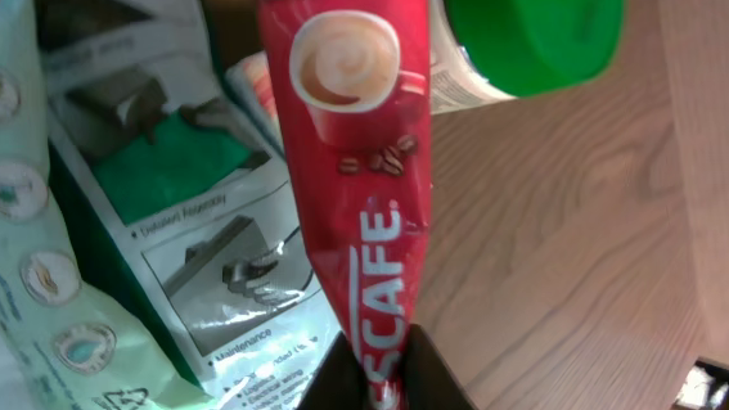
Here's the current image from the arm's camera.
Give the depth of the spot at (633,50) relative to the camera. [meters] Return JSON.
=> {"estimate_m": 0.337}
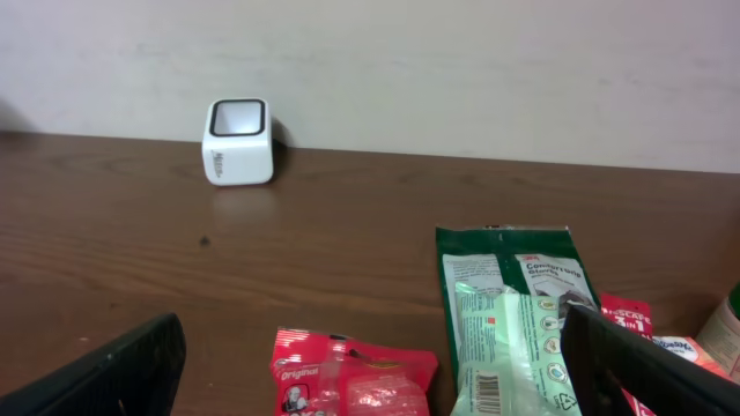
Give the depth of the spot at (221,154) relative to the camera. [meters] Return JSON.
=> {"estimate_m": 0.474}
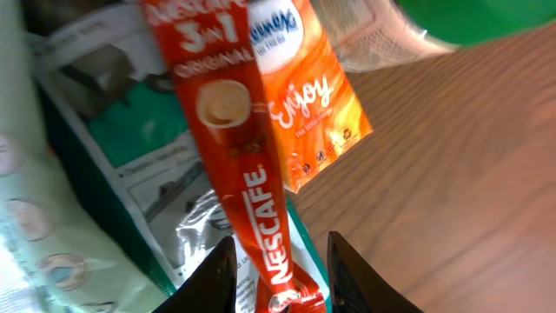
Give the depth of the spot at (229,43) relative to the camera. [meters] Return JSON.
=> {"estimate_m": 0.091}
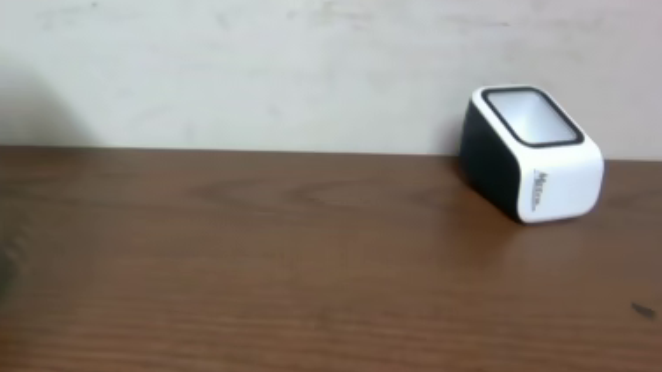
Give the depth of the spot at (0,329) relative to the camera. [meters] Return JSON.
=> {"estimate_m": 0.336}
